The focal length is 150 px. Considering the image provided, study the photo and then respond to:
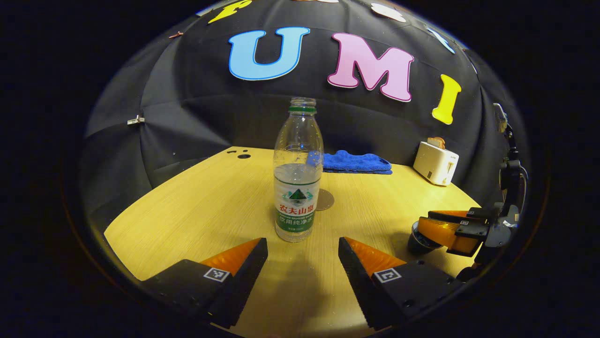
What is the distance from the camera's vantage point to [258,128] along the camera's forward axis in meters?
0.54

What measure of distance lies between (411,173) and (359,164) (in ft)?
0.89

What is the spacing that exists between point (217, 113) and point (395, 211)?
70.9 centimetres

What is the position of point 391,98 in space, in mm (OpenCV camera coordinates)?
(351, -320, 434)

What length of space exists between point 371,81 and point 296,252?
0.61 m

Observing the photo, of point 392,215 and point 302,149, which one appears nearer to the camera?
point 302,149

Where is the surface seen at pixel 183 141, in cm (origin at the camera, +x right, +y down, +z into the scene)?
(-52.5, -15.5, 50.8)

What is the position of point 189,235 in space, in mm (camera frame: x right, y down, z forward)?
(-191, 123, 182)

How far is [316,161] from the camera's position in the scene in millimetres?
160

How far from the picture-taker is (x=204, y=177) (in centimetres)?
36.5

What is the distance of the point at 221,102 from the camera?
47.4 centimetres

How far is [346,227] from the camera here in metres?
0.25

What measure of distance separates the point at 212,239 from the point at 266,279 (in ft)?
0.37

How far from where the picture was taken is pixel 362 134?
0.53 metres

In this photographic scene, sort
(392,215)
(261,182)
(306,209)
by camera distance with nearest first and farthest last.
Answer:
(306,209) → (392,215) → (261,182)

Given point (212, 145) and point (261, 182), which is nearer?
point (261, 182)

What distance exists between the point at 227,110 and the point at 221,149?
20.3 cm

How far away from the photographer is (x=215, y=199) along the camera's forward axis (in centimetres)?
28.5

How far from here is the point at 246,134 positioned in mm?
558

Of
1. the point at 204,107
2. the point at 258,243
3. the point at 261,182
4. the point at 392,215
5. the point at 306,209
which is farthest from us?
the point at 204,107

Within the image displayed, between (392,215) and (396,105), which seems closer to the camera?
(392,215)

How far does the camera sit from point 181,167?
525mm

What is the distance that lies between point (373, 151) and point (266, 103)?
47.6 centimetres
